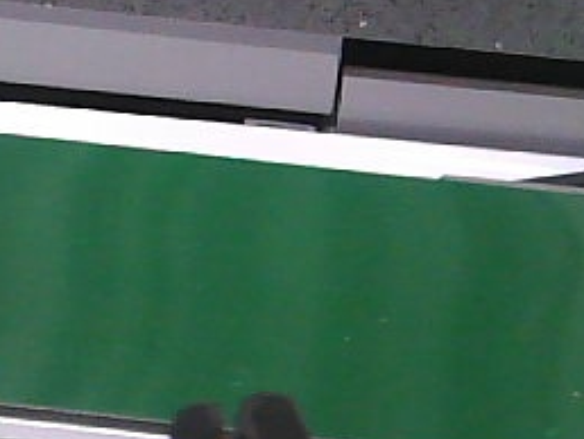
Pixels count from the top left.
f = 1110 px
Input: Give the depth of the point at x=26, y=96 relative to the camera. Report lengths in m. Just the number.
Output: 0.599
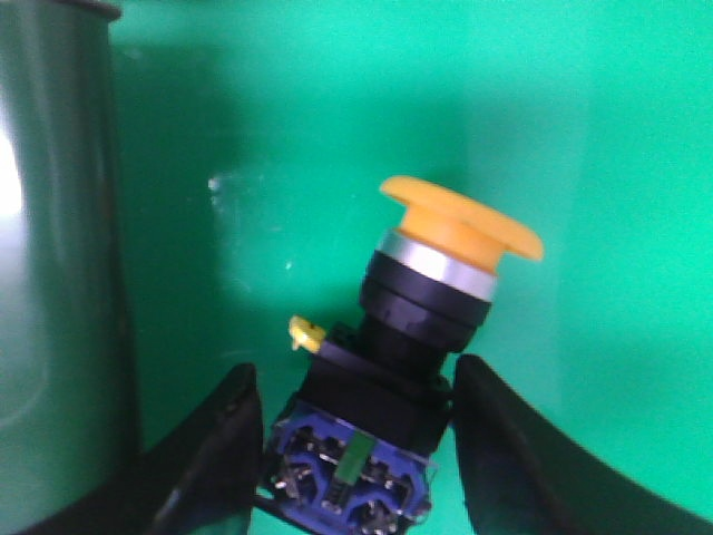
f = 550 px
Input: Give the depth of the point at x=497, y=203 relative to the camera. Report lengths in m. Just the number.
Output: 0.158
